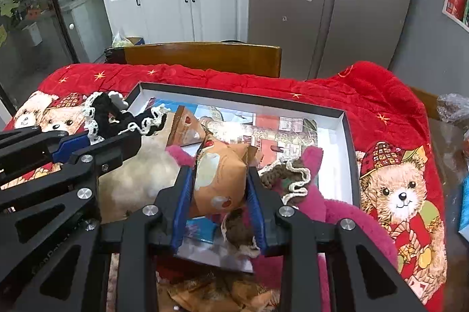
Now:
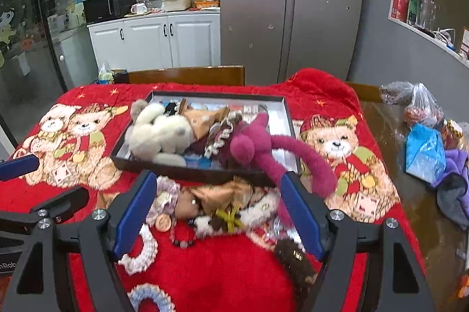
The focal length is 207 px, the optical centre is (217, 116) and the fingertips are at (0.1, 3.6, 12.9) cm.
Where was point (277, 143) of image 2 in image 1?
[334, 218]
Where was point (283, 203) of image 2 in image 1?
out of view
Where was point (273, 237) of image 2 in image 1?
out of view
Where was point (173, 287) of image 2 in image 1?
out of view
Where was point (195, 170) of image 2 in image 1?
[187, 262]
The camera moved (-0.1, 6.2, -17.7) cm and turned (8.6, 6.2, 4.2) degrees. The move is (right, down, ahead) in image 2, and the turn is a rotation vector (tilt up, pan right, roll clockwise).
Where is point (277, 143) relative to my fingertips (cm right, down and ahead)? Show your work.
In image 1: (334, 218)
Lens distortion: too large to triangulate
Estimated depth ≈ 31.3 cm
Right of the camera ≈ 9.4 cm
Down from the camera ≈ 4.3 cm
From the fingertips = (right, down, depth) - fingertips = (9.4, 4.3, 31.3) - (0.1, 3.6, 12.9) = (9.3, 0.7, 18.4) cm
Would the fingertips close on that exact spot? no
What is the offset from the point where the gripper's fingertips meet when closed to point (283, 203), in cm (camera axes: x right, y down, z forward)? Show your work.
In image 1: out of view, so can't triangulate
Estimated depth ≈ 23.6 cm
Right of the camera ≈ 8.3 cm
Down from the camera ≈ 11.0 cm
From the fingertips = (right, down, depth) - fingertips = (8.3, 11.0, 23.6) - (0.1, 3.6, 12.9) = (8.2, 7.4, 10.7) cm
Would the fingertips close on that exact spot? no
